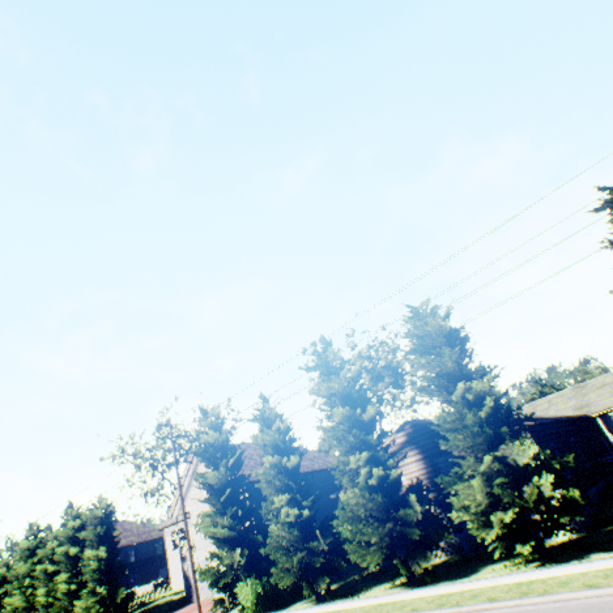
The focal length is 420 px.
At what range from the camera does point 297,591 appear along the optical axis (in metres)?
23.9

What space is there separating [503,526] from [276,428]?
1266 cm

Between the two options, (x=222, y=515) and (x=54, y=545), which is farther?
(x=54, y=545)

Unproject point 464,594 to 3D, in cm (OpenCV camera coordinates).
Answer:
(504, 944, 1420)

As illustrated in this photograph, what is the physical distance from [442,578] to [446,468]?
17.1ft

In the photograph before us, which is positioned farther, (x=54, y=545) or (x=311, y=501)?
(x=54, y=545)

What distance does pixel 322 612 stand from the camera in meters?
17.7

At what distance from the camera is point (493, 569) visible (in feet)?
55.7

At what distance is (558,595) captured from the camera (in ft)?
37.8

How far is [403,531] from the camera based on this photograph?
18.2 m

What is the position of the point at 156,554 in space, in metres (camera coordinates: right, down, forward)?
(-25.35, 41.79, 67.61)

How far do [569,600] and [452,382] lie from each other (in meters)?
8.39

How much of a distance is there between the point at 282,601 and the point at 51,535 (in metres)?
32.0

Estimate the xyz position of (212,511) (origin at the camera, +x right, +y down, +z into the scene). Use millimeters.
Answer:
(-5930, 12801, 25348)

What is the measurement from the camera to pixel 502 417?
17170 mm

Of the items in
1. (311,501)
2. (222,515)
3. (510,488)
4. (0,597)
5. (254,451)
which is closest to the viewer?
(510,488)

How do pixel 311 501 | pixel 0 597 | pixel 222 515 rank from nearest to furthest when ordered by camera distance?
pixel 311 501 → pixel 222 515 → pixel 0 597

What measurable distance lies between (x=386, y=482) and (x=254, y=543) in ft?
33.5

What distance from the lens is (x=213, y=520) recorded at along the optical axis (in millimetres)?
25956

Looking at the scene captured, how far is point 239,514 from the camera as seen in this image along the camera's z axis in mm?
24586

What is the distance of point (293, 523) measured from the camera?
22.0 meters

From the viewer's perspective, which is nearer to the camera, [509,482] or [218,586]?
[509,482]

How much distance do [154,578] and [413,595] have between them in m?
66.5
